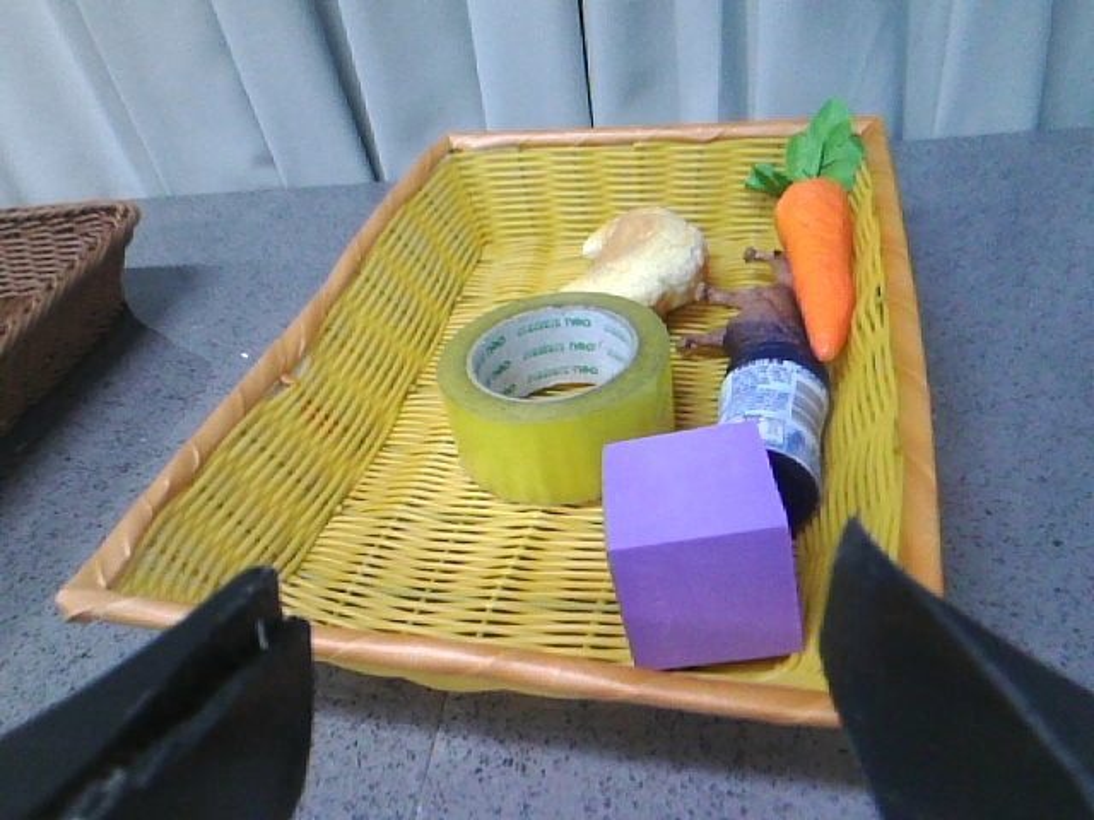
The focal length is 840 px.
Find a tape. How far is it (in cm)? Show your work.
Location: (530, 445)
Opposite edges: (447, 407), (670, 391)
Apparent span = √((670 - 447)² + (407 - 391)²) = 224 px
Actual span ≈ 10.1 cm
Depth = focal length × actual span / apparent span = 840 × 10.1 / 224 = 37.9 cm
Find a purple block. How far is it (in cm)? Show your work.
Location: (701, 547)
Opposite edges: (680, 431), (718, 662)
Apparent span = √((718 - 680)² + (662 - 431)²) = 234 px
Actual span ≈ 8.2 cm
Depth = focal length × actual span / apparent span = 840 × 8.2 / 234 = 29.4 cm
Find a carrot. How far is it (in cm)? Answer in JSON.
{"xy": [814, 226], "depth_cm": 43.3}
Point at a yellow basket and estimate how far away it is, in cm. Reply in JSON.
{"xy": [325, 477], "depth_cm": 40.3}
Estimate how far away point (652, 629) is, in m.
0.28
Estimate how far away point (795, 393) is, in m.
0.36
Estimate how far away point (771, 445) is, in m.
0.33
